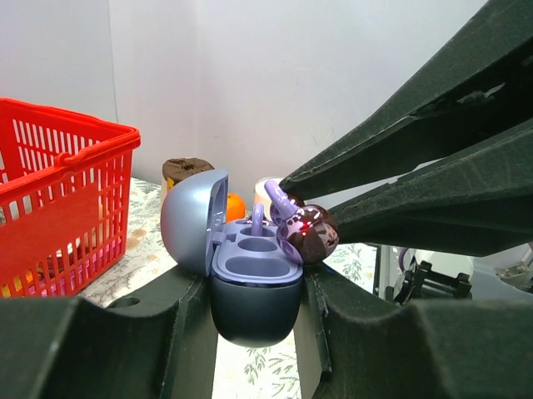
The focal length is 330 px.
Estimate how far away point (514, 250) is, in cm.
68.2
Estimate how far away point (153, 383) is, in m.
0.060
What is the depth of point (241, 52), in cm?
70.3
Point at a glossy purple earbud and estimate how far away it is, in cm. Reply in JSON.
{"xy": [308, 232], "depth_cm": 9.6}
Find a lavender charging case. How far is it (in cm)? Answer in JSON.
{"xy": [254, 280], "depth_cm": 8.6}
